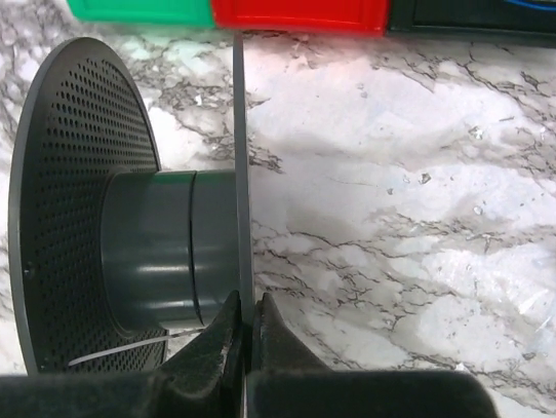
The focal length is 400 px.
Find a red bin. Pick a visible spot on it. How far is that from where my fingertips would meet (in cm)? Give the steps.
Where the fingertips would meet: at (257, 302), depth: about 14.9 cm
Red bin: at (339, 15), depth: about 26.2 cm
Ahead = object depth - fingertip depth = 26.2 - 14.9 = 11.3 cm
Right of the fingertips: about 4.9 cm
Down from the fingertips: about -17.3 cm
Straight-line distance = sqrt(ahead^2 + right^2 + down^2) = sqrt(11.3^2 + 4.9^2 + (-17.3)^2) = 21.2 cm
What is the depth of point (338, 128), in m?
0.297
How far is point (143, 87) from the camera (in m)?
0.335
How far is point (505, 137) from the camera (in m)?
0.271
